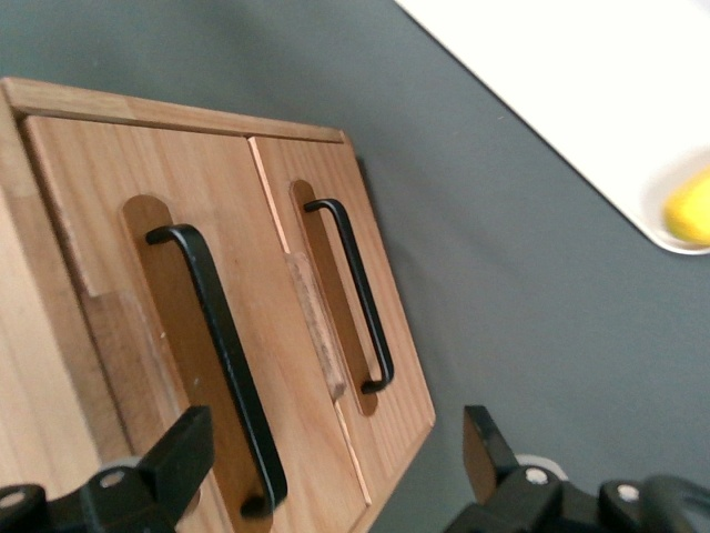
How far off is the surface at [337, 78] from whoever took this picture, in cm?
45.2 centimetres.
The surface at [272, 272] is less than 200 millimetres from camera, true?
Nope.
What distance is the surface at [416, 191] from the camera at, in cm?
43.9 centimetres.
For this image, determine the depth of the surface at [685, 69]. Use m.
0.320 metres.
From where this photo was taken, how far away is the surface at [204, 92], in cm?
53.6 centimetres.
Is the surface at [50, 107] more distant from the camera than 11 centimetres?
Yep.
